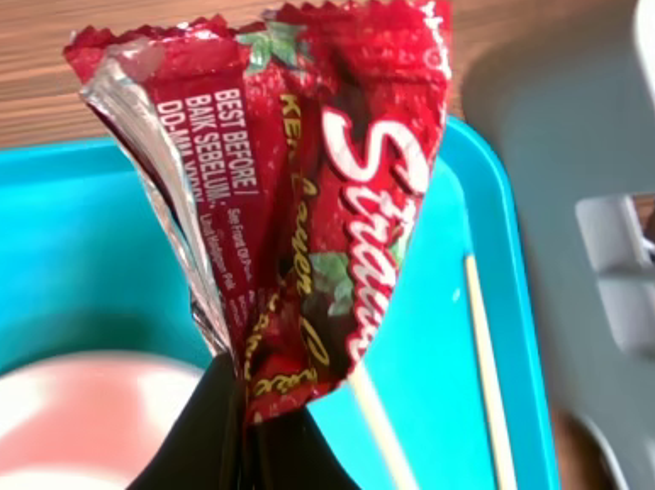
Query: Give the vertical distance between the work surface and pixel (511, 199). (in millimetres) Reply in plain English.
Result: Pixel (511, 199) is 18 millimeters above the work surface.
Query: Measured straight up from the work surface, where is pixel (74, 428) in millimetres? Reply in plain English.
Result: Relative to the work surface, the height of pixel (74, 428) is 22 millimeters.
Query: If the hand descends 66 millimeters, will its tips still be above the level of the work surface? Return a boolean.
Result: true
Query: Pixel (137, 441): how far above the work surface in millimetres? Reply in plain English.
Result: Pixel (137, 441) is 25 millimeters above the work surface.
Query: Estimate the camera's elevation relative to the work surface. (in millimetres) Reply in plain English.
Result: The lens's height over the work surface is 254 millimeters.
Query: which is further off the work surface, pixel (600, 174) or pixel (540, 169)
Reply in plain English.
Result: Of pixel (600, 174) and pixel (540, 169), pixel (600, 174) is higher.
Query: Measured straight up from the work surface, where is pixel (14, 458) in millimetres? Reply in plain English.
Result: Relative to the work surface, the height of pixel (14, 458) is 20 millimeters.
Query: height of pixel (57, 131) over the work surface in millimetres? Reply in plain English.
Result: Measured up from the work surface, pixel (57, 131) is at 0 millimeters.
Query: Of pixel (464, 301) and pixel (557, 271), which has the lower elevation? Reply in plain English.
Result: Of pixel (464, 301) and pixel (557, 271), pixel (464, 301) is lower.
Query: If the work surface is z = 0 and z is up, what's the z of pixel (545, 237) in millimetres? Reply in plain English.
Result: Pixel (545, 237) is 30 millimeters above the work surface.
